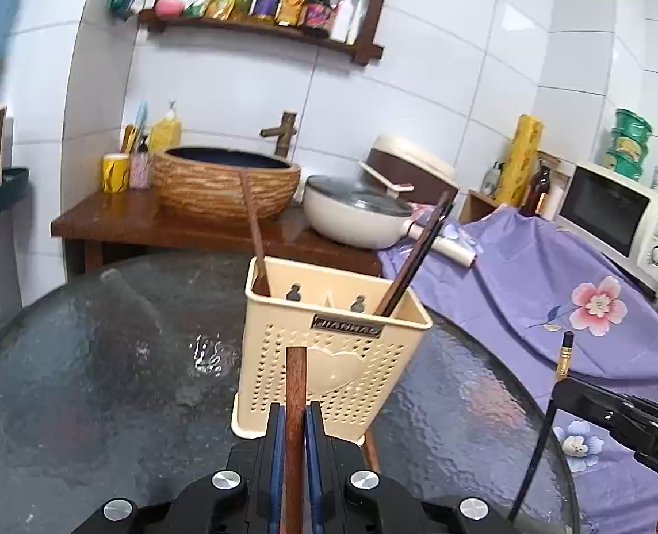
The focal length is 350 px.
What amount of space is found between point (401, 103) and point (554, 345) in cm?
89.5

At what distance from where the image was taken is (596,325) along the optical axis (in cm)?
65.3

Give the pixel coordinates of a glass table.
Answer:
(79,394)

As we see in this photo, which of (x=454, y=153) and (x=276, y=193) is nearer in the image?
(x=276, y=193)

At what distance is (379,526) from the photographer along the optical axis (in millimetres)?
58

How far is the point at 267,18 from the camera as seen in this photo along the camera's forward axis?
0.85 m

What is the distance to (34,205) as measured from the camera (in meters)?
0.64

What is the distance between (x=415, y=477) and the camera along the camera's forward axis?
298mm

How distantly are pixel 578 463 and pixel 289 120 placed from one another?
1.15 m

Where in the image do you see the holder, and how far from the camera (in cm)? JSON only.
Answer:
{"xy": [355, 337], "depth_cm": 25.4}

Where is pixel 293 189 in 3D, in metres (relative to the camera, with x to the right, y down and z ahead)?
(-0.086, -0.193, 0.859)

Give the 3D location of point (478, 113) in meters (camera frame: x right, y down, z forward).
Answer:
(0.575, -0.602, 1.178)

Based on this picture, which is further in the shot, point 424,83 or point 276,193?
point 424,83

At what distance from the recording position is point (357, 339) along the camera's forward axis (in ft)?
0.84

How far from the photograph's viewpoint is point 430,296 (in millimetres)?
823

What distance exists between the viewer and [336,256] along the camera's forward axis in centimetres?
79.5

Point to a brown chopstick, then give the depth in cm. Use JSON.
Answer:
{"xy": [294, 388], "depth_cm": 11.4}

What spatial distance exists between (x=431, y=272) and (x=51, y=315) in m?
0.78

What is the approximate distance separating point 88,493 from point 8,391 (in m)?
0.16

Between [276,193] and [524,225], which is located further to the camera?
[524,225]
